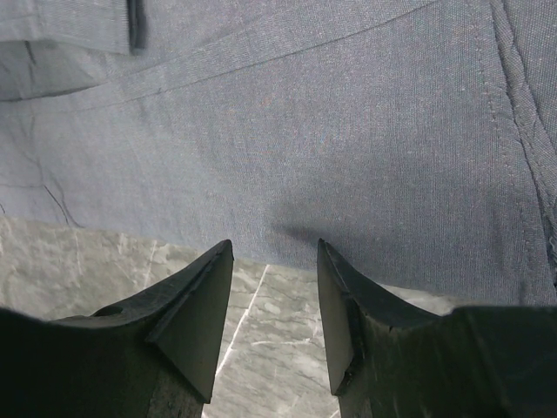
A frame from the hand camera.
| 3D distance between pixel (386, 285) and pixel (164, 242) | 140 millimetres |
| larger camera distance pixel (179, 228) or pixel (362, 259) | Pixel (179, 228) |
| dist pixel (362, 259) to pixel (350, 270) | 44 millimetres |
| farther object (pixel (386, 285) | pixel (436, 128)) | Pixel (386, 285) |
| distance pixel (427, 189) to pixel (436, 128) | 22 millimetres |
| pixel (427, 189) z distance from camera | 124 millimetres |
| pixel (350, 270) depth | 107 millimetres |
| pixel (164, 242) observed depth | 218 millimetres |
